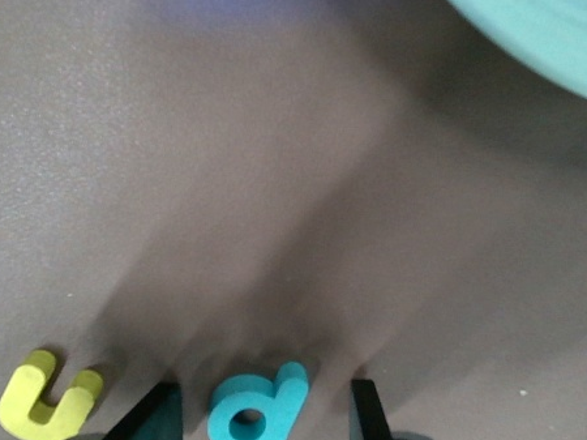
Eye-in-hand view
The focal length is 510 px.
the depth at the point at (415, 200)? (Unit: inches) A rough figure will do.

about 5 in

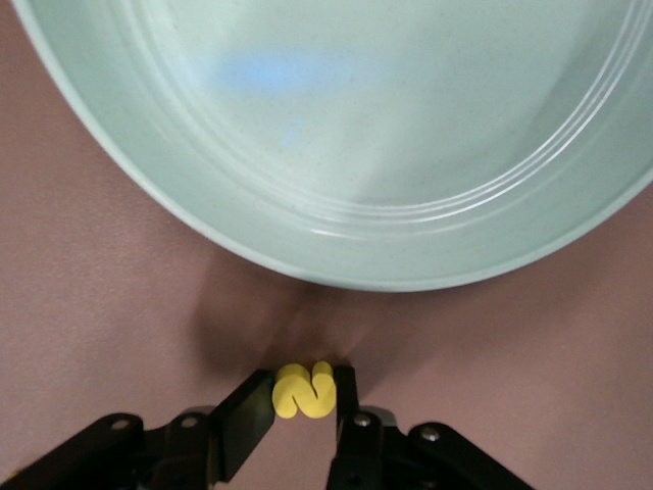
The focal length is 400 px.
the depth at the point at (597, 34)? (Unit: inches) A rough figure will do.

about 5 in

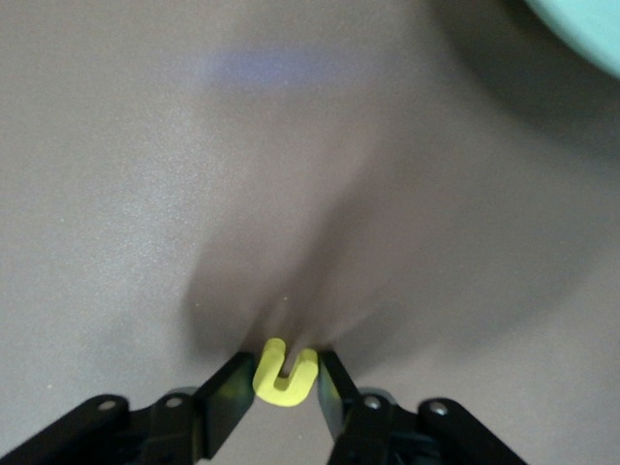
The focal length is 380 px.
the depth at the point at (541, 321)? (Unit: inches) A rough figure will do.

about 6 in

